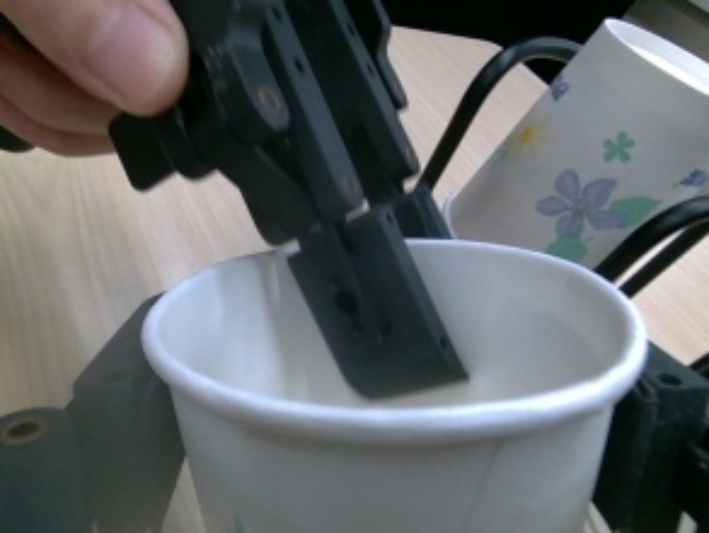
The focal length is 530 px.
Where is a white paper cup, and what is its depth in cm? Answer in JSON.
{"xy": [429, 485], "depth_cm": 5.5}
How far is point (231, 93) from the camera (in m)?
0.086
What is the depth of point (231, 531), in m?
0.068
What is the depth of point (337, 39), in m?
0.126
